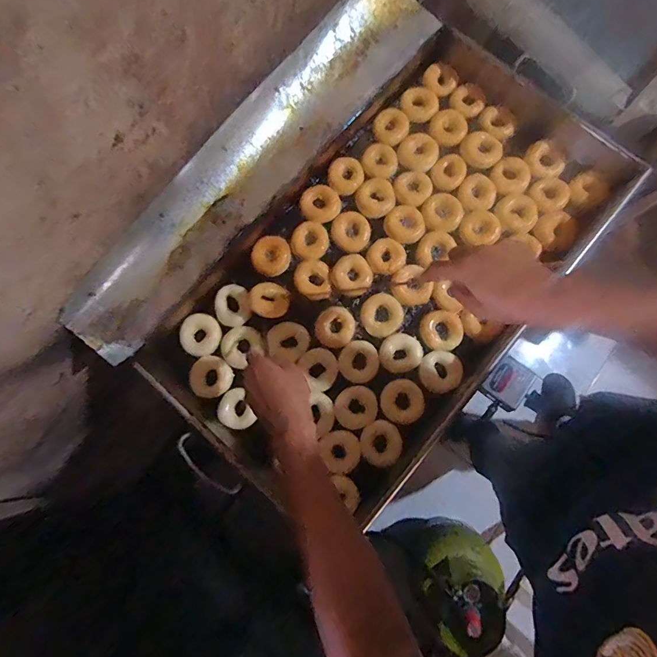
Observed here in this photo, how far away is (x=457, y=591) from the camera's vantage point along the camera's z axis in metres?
1.069

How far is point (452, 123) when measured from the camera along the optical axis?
2.539 ft

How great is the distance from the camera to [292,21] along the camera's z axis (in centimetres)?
60.2

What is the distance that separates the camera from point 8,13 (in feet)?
1.091

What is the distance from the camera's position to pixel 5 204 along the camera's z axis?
0.457 meters

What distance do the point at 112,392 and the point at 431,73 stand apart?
1020mm

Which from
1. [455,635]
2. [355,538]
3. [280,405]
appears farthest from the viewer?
[455,635]

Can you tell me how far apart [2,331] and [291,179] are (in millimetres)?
482

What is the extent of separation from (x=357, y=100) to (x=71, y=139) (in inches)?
19.42

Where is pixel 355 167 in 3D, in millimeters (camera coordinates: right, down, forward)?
(55, -323, 774)

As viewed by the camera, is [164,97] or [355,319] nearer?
[164,97]

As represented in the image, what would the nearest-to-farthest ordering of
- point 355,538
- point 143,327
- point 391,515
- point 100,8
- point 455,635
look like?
point 100,8
point 355,538
point 143,327
point 455,635
point 391,515

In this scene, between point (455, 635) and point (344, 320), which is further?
point (455, 635)

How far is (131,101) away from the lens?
48.0 cm

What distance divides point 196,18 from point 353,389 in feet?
1.933

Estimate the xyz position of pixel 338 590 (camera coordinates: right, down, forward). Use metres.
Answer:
(0.013, 0.272, 0.450)

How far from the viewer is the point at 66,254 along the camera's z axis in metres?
0.588

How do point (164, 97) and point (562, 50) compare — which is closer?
point (164, 97)

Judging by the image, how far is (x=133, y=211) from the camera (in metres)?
0.625

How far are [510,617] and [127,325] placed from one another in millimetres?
1104

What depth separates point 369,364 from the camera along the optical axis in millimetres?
738

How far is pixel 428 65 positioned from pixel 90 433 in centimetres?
107.9

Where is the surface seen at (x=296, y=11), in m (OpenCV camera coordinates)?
(-0.049, -0.496, 0.593)
